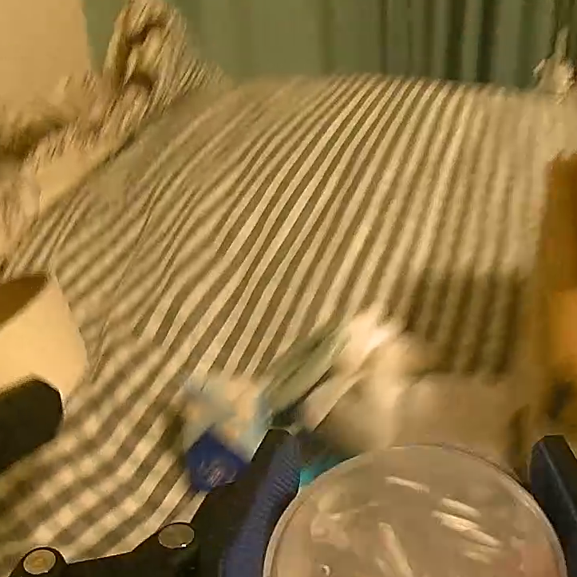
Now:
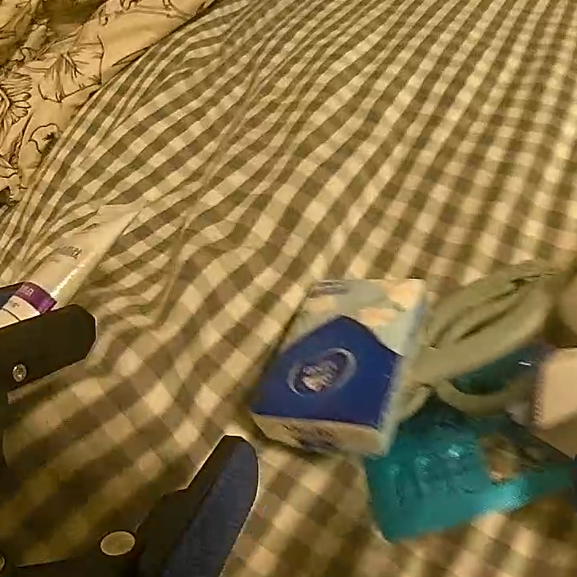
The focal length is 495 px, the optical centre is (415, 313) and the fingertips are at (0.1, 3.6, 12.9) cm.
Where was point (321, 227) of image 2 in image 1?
[189, 321]
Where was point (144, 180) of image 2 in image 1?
[75, 297]
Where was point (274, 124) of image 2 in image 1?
[163, 249]
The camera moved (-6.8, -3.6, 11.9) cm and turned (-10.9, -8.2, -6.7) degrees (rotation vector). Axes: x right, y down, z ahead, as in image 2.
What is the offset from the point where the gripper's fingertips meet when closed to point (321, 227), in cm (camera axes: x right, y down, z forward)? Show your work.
Same point in image 1: (189, 321)
Lens distortion: too large to triangulate
Depth by eye ~ 23.3 cm
Right of the camera ~ -4.5 cm
Down from the camera ~ -4.2 cm
From the fingertips = (right, down, depth) - fingertips = (-4.5, -4.2, 23.3) - (0.1, 3.6, 12.9) = (-4.6, -7.8, 10.4) cm
Between the fingers? no
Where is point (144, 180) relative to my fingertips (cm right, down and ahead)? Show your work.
Same point in image 1: (75, 297)
Lens distortion: too large to triangulate
Depth by eye ~ 26.4 cm
Right of the camera ~ -16.8 cm
Down from the camera ~ -8.2 cm
From the fingertips = (right, down, depth) - fingertips = (-16.8, -8.2, 26.4) - (0.1, 3.6, 12.9) = (-16.9, -11.8, 13.5) cm
Between the fingers? no
